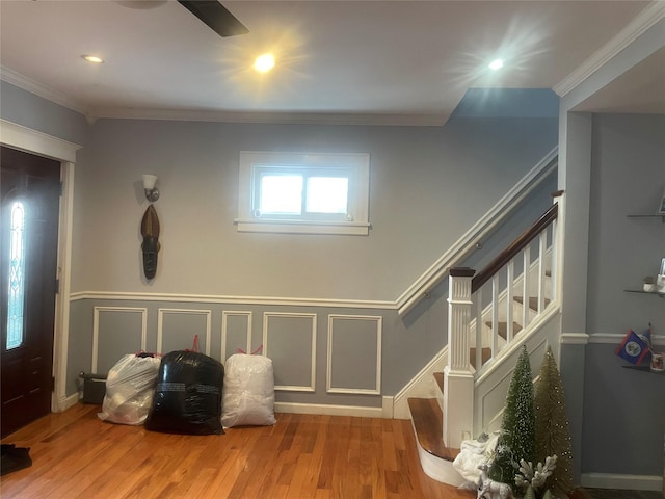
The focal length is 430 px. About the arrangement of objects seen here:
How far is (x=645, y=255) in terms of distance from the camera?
2.66m

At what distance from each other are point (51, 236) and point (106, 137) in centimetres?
93

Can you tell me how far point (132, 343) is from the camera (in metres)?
3.68

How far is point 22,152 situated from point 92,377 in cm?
184

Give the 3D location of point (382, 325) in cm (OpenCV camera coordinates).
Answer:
(41, 62, 356)

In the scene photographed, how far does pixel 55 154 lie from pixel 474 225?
3290mm

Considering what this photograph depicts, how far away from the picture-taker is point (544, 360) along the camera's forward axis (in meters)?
2.47

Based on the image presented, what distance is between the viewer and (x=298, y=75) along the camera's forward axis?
272 cm

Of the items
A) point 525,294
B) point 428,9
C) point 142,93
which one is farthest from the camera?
point 142,93

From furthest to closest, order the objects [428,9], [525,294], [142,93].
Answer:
1. [142,93]
2. [525,294]
3. [428,9]

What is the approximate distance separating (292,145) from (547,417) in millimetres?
2649

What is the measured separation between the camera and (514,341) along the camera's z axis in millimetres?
2682

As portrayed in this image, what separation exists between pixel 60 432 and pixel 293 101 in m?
2.93

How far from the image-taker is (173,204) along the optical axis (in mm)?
3662

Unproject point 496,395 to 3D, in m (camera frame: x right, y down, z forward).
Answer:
(1.01, 0.90, 2.69)

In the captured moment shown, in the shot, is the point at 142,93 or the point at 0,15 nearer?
the point at 0,15

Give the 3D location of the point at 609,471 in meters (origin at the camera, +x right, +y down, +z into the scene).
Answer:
(1.71, 1.37, 2.68)

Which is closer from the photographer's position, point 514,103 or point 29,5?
point 29,5

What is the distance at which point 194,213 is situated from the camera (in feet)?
12.0

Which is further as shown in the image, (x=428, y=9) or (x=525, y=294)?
(x=525, y=294)

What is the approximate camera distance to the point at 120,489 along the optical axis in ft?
8.02

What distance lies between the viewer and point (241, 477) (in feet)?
8.50

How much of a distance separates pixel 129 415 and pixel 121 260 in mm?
1258
